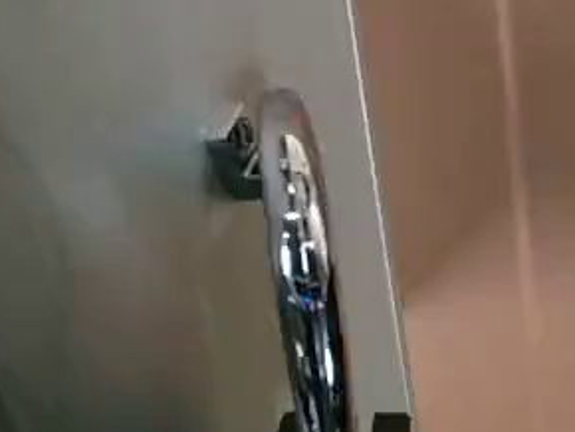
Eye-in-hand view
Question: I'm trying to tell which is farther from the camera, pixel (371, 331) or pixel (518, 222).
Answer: pixel (518, 222)

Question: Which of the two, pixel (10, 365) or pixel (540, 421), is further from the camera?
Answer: pixel (540, 421)

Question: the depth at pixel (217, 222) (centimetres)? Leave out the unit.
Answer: 16.9

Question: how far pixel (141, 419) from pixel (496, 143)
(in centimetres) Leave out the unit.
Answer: 24.6

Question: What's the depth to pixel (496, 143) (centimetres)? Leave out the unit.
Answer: 34.6

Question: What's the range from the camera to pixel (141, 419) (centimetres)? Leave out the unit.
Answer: 14.5

